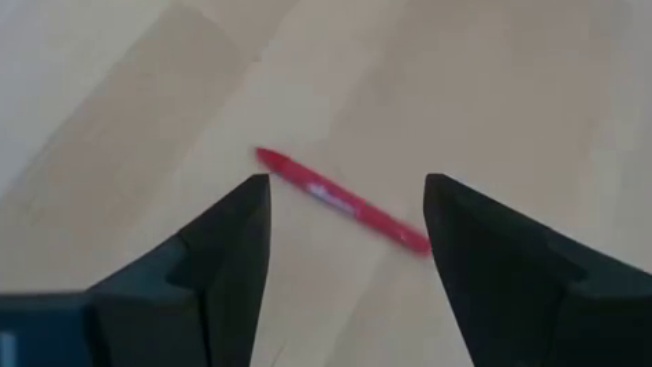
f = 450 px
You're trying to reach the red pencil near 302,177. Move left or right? left
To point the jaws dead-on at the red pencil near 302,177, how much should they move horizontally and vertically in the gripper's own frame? left 1.5 centimeters, down 3.6 centimeters
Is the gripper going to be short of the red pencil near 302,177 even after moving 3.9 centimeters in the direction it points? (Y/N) Y
